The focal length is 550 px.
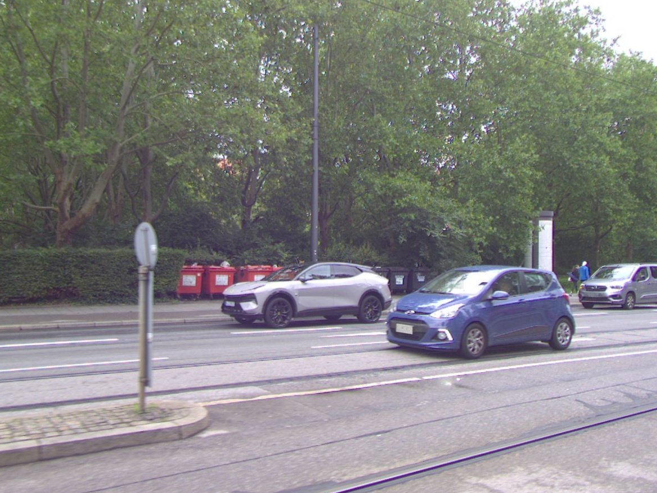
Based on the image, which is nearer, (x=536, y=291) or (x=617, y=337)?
(x=536, y=291)

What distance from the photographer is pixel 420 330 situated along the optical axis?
9.62 m

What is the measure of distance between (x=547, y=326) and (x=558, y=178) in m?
32.5

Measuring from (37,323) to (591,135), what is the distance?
3213cm

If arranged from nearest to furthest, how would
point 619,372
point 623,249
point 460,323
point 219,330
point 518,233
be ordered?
point 619,372 < point 460,323 < point 219,330 < point 518,233 < point 623,249

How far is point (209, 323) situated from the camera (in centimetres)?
1343

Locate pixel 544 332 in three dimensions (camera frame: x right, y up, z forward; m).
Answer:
(3.83, -1.50, 10.60)

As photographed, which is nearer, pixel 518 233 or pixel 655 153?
pixel 518 233

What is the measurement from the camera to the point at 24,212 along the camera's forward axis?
175ft

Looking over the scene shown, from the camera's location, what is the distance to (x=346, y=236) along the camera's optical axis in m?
32.9

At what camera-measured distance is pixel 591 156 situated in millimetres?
34077

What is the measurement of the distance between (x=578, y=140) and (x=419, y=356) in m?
29.7

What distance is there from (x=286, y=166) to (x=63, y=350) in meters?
18.0

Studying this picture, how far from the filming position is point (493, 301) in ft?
32.1

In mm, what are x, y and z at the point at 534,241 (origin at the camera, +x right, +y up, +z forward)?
(11491, 265, 33230)

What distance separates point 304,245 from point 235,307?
1501 centimetres

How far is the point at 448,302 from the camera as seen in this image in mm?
9510

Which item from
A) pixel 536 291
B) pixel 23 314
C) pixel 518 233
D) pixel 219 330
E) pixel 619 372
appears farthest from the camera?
pixel 518 233

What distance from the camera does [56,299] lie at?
1721 cm

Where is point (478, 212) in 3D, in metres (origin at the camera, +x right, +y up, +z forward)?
(7.31, 1.59, 28.80)

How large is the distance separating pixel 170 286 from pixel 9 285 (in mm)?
5655

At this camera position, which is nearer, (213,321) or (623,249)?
(213,321)

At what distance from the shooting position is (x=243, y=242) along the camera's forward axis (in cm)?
2603
